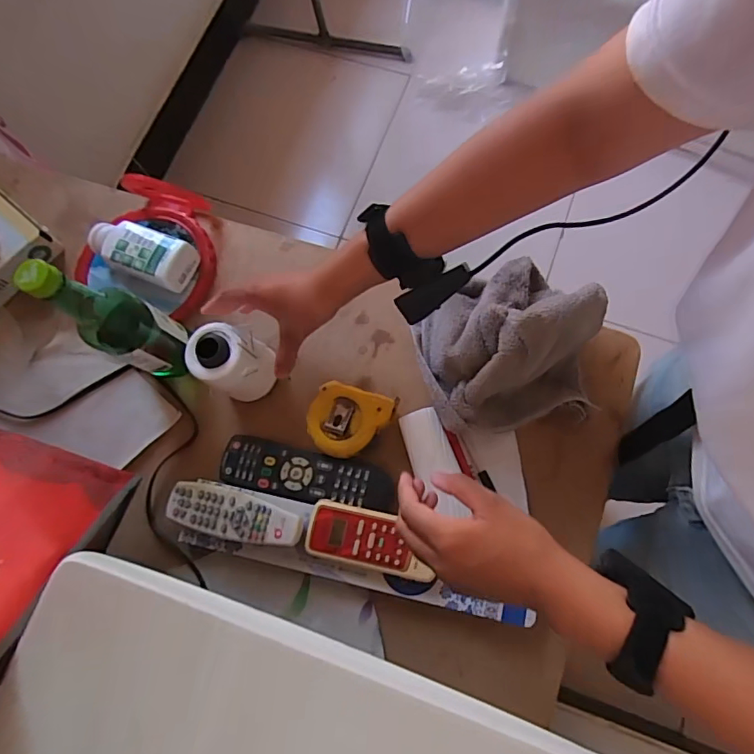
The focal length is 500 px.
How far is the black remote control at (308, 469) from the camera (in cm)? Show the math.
Opposite edges: (221, 457), (395, 497)
True size parallel to the image plane ≈ 19.0 cm
Size in the image = sqrt((395 - 221)^2 + (497 - 457)^2) = 179 px
Distance = focal length * true size / size in the image = 500 * 19.0 / 179 = 53.1 cm
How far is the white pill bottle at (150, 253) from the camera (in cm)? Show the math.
Opposite edges: (90, 229), (195, 275)
True size parallel to the image plane ≈ 13.6 cm
Size in the image = sqrt((195 - 90)^2 + (275 - 229)^2) = 115 px
Distance = focal length * true size / size in the image = 500 * 13.6 / 115 = 59.1 cm
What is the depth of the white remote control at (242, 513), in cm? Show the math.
Opposite edges: (169, 496), (301, 534)
True size parallel to the image plane ≈ 13.9 cm
Size in the image = sqrt((301 - 169)^2 + (534 - 496)^2) = 137 px
Distance = focal length * true size / size in the image = 500 * 13.9 / 137 = 50.7 cm
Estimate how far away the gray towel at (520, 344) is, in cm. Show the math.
Opposite edges: (411, 328), (602, 326)
True size parallel to the image plane ≈ 19.6 cm
Size in the image = sqrt((602 - 411)^2 + (328 - 326)^2) = 191 px
Distance = focal length * true size / size in the image = 500 * 19.6 / 191 = 51.3 cm
